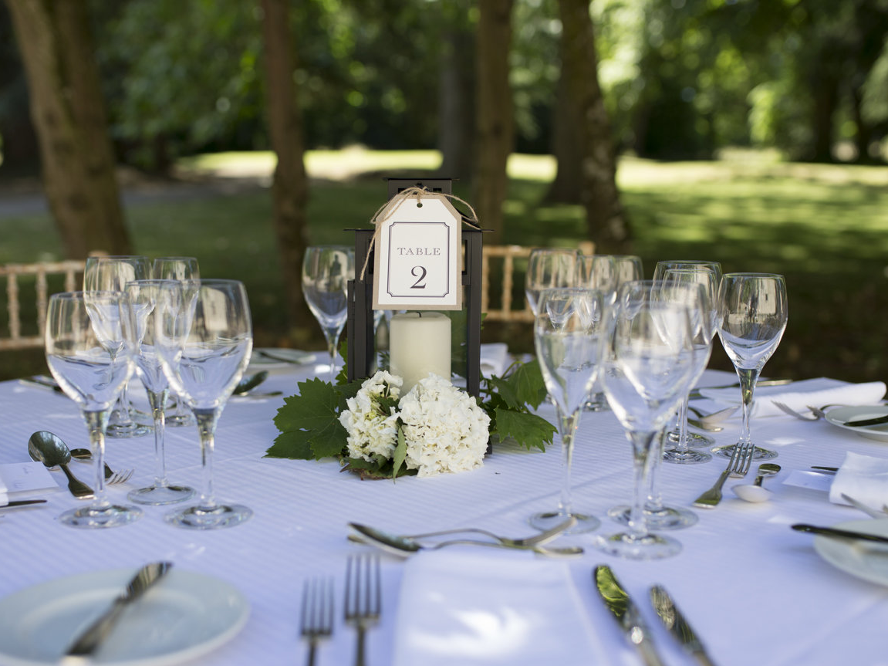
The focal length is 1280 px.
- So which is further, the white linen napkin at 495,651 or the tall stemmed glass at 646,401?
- The tall stemmed glass
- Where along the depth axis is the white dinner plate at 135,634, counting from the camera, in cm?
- 78 cm
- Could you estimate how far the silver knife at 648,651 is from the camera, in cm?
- 77 cm
